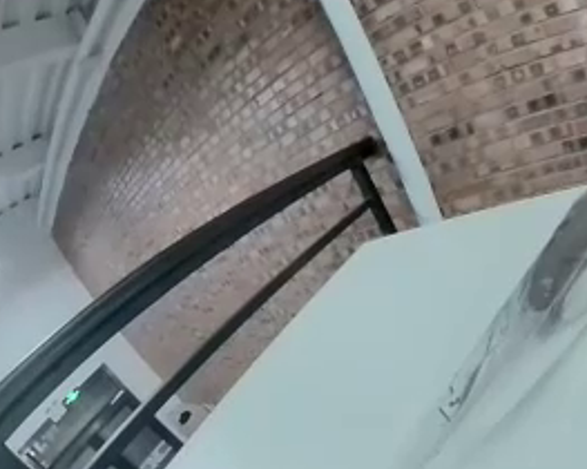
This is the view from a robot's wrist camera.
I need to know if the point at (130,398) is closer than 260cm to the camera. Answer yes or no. No.
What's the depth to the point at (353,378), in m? 0.335
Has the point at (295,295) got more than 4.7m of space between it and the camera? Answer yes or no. No.
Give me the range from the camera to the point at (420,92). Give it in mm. 1315
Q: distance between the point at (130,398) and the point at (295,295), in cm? 466.0
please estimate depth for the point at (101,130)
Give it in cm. 291.9
